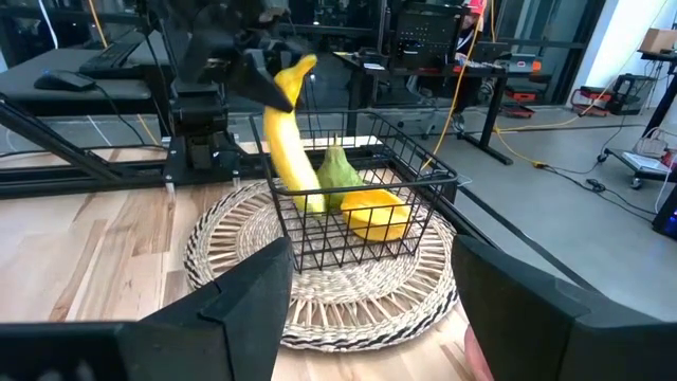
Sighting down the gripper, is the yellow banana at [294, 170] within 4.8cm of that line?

no

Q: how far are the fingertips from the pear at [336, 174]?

40.7cm

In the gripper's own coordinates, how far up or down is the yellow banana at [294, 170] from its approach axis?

5.9cm down

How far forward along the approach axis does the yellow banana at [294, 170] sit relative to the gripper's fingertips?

27.2cm

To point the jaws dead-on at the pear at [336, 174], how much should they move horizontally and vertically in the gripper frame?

2.4cm left; 10.2cm down

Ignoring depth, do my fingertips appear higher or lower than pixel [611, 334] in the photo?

higher

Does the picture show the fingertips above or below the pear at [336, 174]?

below

